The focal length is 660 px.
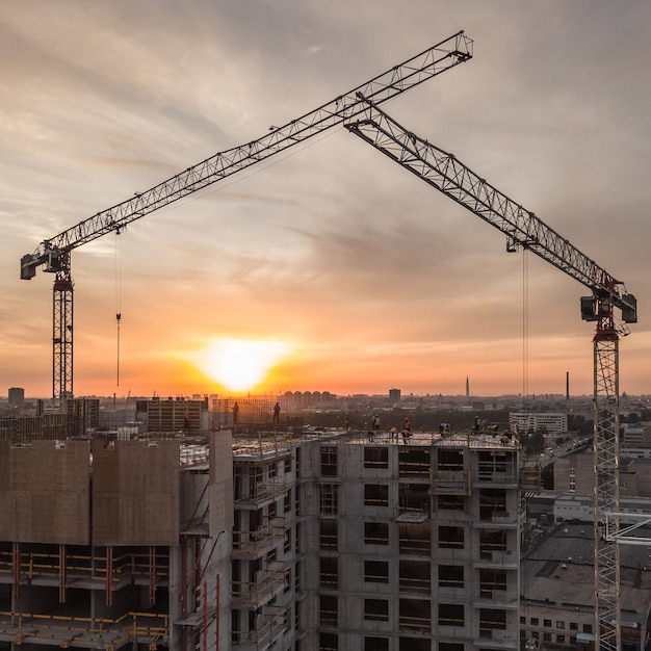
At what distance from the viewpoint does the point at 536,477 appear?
43125 mm

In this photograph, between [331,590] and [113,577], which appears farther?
[331,590]

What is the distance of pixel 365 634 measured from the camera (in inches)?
1699

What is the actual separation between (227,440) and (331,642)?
2058 cm

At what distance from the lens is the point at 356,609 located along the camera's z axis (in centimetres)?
4322

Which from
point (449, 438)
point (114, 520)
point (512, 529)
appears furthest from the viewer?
point (449, 438)

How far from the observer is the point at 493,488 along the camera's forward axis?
4159cm

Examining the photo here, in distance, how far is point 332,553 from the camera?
144 feet

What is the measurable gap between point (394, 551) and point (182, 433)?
21646 mm

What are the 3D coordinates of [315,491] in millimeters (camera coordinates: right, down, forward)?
(-668, 11214, 44312)

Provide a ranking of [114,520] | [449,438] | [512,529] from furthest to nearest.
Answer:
[449,438] → [512,529] → [114,520]

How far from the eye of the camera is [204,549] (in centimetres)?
3033

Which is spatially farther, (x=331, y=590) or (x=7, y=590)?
(x=331, y=590)

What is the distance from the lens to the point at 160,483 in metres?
28.5

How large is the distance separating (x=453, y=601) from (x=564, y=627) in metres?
47.3

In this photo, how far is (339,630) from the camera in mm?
43344

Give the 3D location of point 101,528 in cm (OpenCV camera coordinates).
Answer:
(-968, 878, 2830)

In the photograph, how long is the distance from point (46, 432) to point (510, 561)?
29955 mm

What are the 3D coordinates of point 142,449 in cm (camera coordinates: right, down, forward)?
(-797, 543, 2862)

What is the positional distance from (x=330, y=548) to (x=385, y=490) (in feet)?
17.9

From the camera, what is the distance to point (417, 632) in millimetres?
42375

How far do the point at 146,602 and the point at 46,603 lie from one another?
4.77 meters

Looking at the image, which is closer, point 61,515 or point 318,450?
point 61,515
